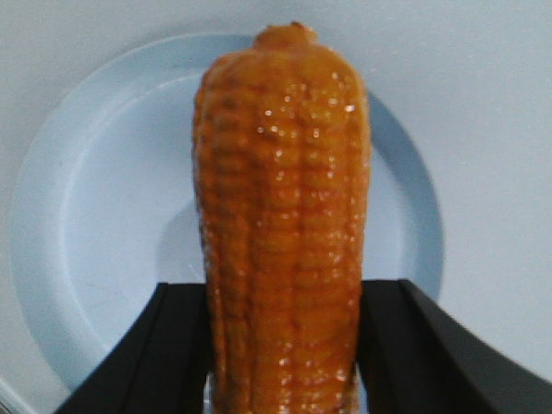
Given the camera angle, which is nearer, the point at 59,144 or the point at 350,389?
the point at 350,389

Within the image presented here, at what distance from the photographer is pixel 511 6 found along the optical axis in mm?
204

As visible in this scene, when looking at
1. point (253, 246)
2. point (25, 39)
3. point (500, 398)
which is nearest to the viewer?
point (500, 398)

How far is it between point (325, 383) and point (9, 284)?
176 mm

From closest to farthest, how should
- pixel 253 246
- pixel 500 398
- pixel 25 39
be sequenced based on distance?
pixel 500 398, pixel 253 246, pixel 25 39

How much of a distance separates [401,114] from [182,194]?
0.350ft

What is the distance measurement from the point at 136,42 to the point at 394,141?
0.122 meters

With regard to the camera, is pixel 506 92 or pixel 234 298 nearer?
pixel 234 298

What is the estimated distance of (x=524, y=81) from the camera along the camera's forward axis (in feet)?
0.683

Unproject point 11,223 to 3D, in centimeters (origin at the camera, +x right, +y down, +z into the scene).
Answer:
(-11.6, 0.7, 20.1)

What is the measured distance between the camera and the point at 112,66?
0.199 m

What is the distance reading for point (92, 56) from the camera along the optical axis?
0.201 m

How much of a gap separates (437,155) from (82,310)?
0.178 metres

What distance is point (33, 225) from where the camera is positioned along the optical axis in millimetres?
204

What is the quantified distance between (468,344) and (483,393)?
0.53 inches

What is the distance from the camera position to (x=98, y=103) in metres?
0.201

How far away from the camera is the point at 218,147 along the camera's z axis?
9.1 cm

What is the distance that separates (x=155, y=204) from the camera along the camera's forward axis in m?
0.208

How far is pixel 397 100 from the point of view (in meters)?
0.207

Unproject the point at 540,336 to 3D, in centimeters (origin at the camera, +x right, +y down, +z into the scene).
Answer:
(12.8, 6.3, 22.4)

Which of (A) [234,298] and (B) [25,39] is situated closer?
(A) [234,298]

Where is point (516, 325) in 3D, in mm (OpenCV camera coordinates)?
(115, 57, 222)
